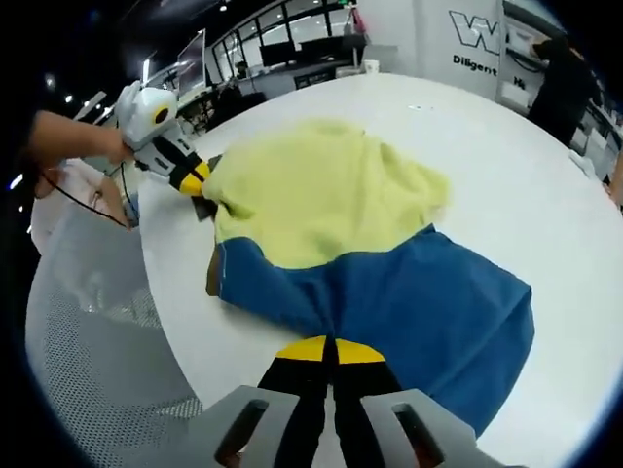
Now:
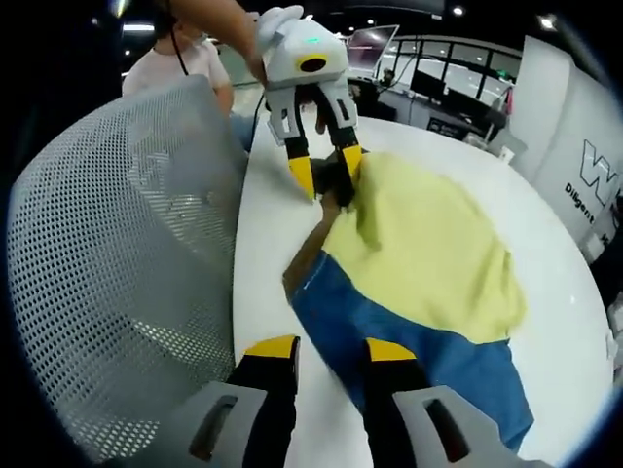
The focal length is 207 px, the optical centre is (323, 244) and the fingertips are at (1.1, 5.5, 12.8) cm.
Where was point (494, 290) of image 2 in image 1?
[385, 186]
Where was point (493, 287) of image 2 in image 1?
[380, 185]
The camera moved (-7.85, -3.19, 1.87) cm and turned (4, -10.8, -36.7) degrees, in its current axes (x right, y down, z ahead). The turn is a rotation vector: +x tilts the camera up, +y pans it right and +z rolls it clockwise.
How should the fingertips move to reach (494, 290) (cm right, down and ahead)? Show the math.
Same point in image 1: (385, 186)
Lens distortion: too large to triangulate
Depth: about 15.5 cm
Right of the camera: about 17.8 cm
Down from the camera: about 4.8 cm
From the fingertips = (right, down, depth) - fingertips = (17.8, 4.8, 15.5) - (1.1, 5.5, 12.8) = (16.7, -0.7, 2.7) cm
If I closed now, would that point be between the fingertips? no
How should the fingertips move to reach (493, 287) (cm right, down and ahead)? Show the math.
Same point in image 1: (380, 185)
Lens distortion: too large to triangulate
Depth: about 15.6 cm
Right of the camera: about 17.5 cm
Down from the camera: about 4.4 cm
From the fingertips = (right, down, depth) - fingertips = (17.5, 4.4, 15.6) - (1.1, 5.5, 12.8) = (16.4, -1.1, 2.8) cm
If I closed now, would that point be between the fingertips? no
